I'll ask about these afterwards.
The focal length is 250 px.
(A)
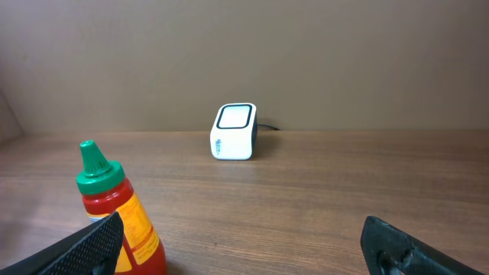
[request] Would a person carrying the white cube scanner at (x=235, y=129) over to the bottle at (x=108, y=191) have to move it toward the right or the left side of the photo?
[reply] left
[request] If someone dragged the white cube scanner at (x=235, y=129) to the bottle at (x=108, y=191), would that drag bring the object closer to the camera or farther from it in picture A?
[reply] closer
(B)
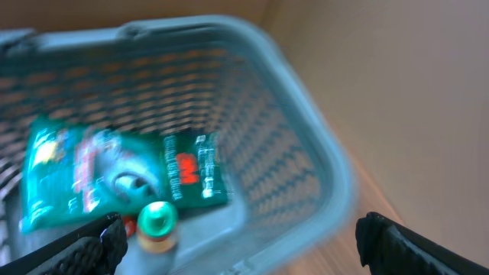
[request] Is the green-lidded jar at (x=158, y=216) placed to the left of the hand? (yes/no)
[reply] yes
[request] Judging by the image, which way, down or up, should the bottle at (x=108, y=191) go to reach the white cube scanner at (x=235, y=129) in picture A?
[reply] up
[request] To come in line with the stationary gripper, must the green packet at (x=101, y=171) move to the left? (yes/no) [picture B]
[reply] no
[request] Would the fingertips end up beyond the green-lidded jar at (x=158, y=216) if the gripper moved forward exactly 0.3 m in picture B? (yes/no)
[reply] yes
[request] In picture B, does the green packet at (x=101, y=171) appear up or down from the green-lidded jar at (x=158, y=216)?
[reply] up
